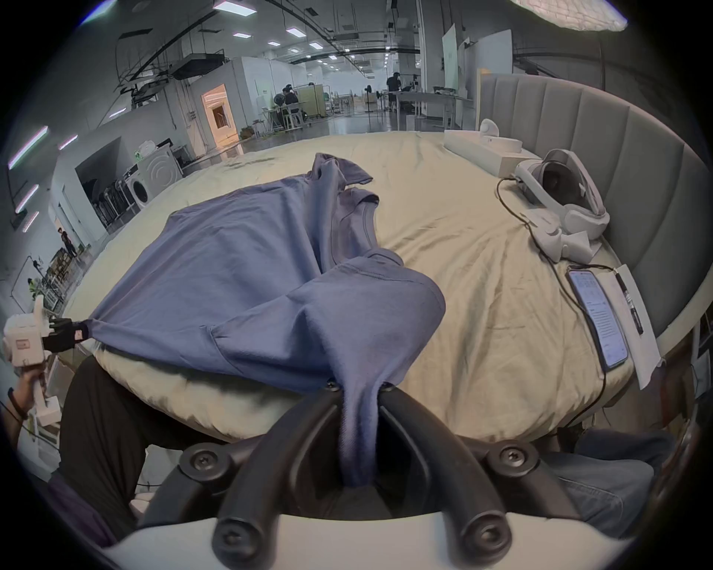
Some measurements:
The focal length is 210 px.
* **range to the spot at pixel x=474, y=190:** 379 mm
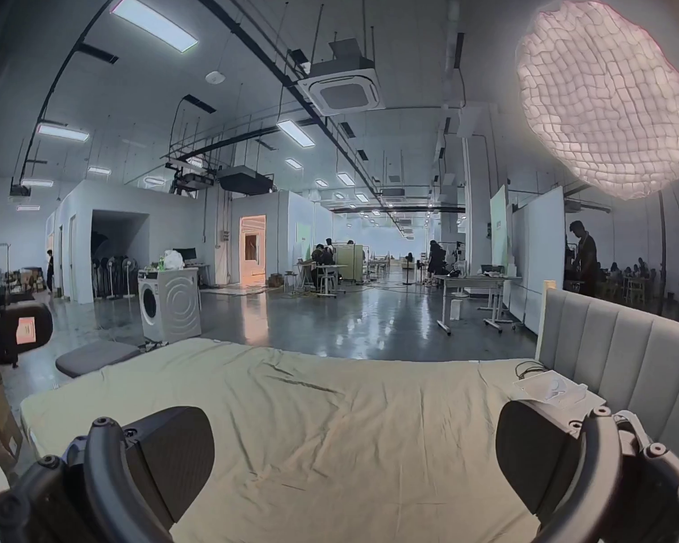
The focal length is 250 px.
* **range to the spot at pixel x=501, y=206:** 3524 mm
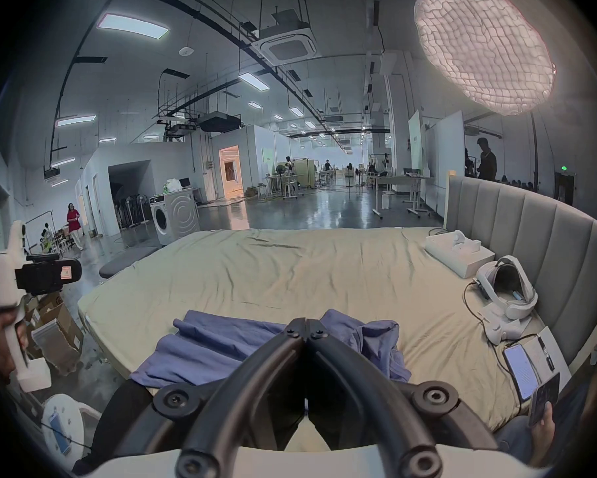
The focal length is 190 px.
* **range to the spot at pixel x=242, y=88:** 5189 mm
